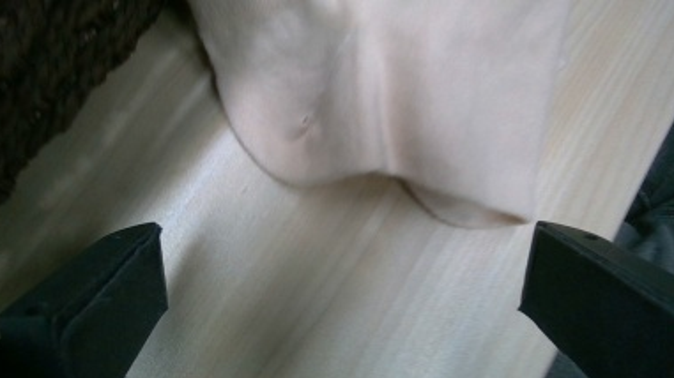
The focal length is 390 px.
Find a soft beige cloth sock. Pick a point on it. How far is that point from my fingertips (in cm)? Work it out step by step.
Where the fingertips would meet: pixel (338, 237), depth ≈ 11.4 cm
Soft beige cloth sock: pixel (393, 87), depth ≈ 10.2 cm
Ahead = object depth − fingertip depth = 10.2 − 11.4 = -1.2 cm
Right of the fingertips ≈ 1.4 cm
Down from the fingertips ≈ -4.1 cm
Straight-line distance = √(ahead² + right² + down²) = √((-1.2)² + 1.4² + (-4.1)²) = 4.5 cm
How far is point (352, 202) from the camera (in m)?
0.13
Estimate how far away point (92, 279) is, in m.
0.06
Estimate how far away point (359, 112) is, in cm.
10.2
